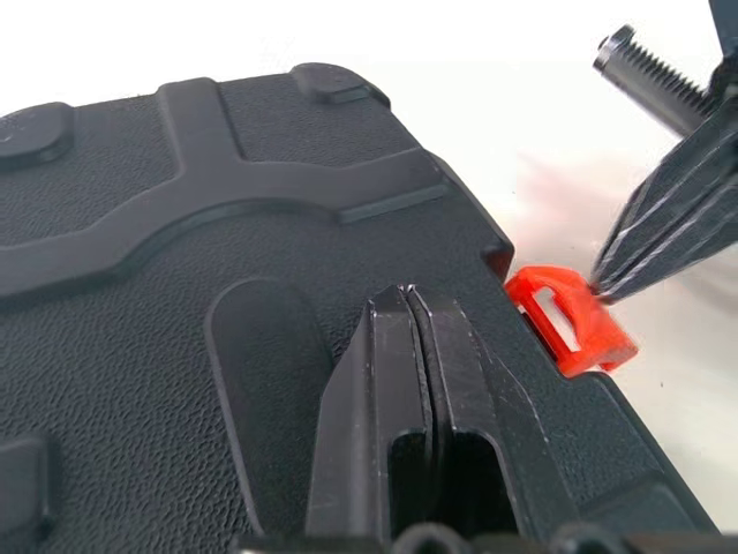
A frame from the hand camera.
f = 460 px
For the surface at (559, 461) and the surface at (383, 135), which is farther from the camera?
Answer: The surface at (383, 135).
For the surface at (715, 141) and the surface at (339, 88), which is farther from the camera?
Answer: The surface at (339, 88).
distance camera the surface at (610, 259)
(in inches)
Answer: About 4.9 inches.
